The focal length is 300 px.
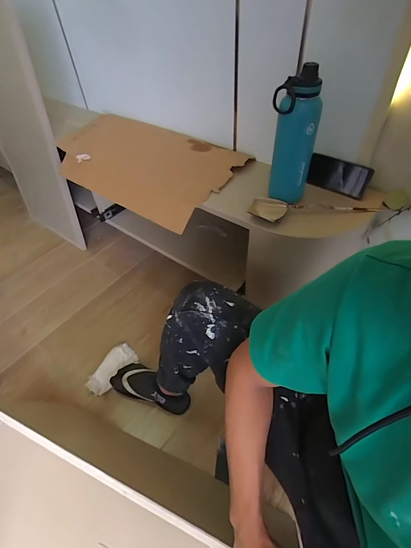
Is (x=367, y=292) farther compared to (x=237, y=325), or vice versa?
(x=237, y=325)

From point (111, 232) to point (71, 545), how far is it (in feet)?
3.69

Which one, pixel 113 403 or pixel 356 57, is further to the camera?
pixel 113 403

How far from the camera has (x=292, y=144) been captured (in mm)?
686

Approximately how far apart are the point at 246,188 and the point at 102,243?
827 mm

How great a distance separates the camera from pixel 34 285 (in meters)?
1.30

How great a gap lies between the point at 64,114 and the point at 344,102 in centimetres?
102.7

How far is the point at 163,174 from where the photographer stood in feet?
2.88

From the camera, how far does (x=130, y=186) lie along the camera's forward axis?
2.874 feet

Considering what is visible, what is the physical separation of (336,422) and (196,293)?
307 mm

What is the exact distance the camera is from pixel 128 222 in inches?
47.08

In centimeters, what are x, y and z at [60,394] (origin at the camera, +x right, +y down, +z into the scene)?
(-48.3, 40.3, 100.4)

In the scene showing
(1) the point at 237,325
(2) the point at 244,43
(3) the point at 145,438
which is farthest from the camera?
(3) the point at 145,438

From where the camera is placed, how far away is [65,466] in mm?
617

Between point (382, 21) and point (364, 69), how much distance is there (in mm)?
105

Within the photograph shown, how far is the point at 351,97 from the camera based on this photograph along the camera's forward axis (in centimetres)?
65.2

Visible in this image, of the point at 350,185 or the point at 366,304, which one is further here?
the point at 350,185

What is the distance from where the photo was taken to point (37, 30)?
1.09 metres

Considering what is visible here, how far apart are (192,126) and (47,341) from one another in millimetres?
1114

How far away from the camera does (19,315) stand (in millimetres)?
1163

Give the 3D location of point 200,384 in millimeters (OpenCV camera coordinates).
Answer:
(-15, 355, 966)

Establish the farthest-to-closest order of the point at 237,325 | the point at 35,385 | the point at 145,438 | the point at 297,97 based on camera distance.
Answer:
the point at 35,385
the point at 145,438
the point at 297,97
the point at 237,325

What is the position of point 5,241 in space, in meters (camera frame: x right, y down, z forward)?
(-1.040, -0.166, 1.563)
